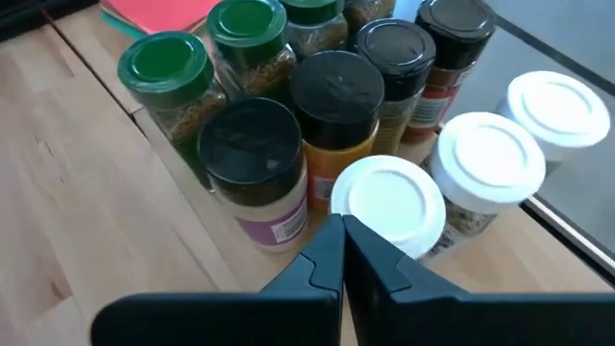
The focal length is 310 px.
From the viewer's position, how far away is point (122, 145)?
1.017 feet

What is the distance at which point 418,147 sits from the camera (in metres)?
0.26

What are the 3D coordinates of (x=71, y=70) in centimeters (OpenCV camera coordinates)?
(-28.0, -12.1, 35.6)

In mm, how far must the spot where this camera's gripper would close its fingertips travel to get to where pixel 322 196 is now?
91

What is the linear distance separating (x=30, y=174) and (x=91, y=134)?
6.4 centimetres

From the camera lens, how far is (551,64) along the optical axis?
4.986 feet

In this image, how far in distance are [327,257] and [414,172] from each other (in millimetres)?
70

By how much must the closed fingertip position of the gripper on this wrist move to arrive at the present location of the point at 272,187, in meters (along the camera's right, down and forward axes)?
(-0.027, -0.013, 0.019)

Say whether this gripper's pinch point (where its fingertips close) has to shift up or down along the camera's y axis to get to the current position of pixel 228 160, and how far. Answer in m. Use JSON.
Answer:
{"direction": "up", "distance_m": 0.025}

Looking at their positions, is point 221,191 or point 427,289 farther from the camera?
point 221,191

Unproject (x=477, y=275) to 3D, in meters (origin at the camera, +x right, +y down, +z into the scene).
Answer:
(0.112, 0.069, 0.212)

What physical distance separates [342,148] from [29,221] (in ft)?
0.98

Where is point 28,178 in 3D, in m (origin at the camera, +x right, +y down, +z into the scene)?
(-0.272, 0.003, 0.294)

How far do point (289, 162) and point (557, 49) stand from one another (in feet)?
6.59

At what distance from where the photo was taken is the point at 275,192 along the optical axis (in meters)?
0.13

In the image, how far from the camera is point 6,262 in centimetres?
25.8

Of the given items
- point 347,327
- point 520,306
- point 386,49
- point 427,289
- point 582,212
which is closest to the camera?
point 520,306

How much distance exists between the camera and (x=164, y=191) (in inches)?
11.33

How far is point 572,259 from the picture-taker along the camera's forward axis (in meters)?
0.22

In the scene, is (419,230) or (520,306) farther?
(419,230)

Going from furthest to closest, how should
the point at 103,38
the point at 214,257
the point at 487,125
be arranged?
the point at 103,38 > the point at 214,257 > the point at 487,125

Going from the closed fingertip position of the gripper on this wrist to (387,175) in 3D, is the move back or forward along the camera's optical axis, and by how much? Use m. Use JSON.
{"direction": "forward", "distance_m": 0.020}

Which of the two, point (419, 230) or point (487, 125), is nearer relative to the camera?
point (419, 230)

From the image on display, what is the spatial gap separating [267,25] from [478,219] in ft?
0.47

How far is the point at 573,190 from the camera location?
3.818 ft

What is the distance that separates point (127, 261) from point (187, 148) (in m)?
0.14

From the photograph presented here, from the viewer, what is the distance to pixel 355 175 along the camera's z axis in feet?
0.42
